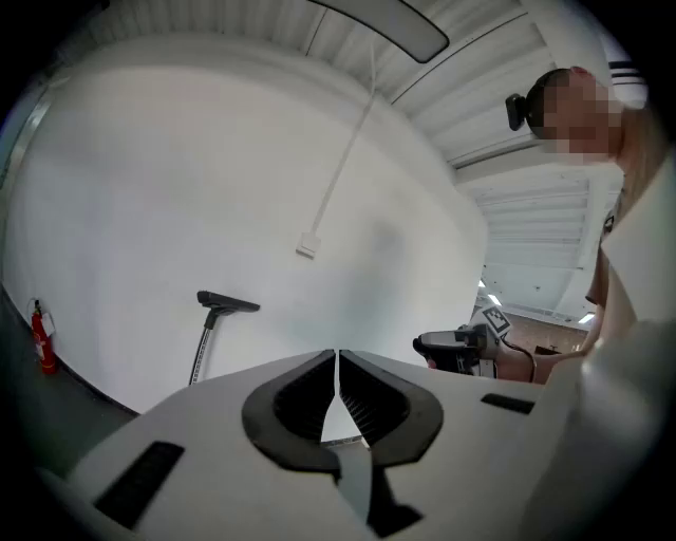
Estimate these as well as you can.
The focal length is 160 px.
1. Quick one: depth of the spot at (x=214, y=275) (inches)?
About 22.0 inches
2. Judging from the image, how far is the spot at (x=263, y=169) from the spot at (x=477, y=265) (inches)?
About 83.3 inches
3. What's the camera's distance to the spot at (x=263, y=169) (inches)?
About 23.6 inches
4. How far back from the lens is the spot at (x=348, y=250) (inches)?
About 31.1 inches
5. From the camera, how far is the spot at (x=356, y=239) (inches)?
About 31.7 inches
